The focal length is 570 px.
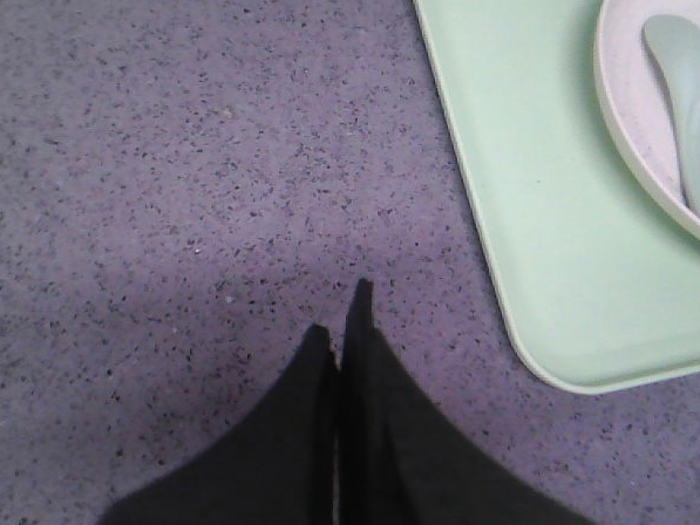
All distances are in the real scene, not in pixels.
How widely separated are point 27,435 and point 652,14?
0.384 m

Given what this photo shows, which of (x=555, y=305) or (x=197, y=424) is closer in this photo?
(x=197, y=424)

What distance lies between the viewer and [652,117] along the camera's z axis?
31.4cm

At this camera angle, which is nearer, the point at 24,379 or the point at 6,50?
the point at 24,379

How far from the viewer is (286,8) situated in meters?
0.313

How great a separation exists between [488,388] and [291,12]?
222mm

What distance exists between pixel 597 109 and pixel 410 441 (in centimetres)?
29.8

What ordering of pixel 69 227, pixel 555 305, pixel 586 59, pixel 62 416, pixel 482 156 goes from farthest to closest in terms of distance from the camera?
1. pixel 586 59
2. pixel 482 156
3. pixel 555 305
4. pixel 69 227
5. pixel 62 416

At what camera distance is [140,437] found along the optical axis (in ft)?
0.771

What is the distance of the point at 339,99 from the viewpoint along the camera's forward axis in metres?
0.300

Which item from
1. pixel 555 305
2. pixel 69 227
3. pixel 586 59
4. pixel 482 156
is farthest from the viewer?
pixel 586 59

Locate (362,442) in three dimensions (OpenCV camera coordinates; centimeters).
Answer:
(0.2, 2.6, 8.5)

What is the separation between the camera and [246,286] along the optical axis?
0.857 ft

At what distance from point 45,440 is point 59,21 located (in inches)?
7.96

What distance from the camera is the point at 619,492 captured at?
0.257 metres

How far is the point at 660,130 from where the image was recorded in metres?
0.312

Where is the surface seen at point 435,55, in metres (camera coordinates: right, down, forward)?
(0.046, -0.111, 0.304)

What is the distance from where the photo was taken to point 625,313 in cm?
28.3

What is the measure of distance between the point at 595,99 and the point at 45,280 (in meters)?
0.295

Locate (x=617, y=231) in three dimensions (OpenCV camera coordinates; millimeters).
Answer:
(137, -16, 297)

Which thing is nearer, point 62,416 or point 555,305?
point 62,416

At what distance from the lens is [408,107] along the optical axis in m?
0.305

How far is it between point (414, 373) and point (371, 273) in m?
0.050
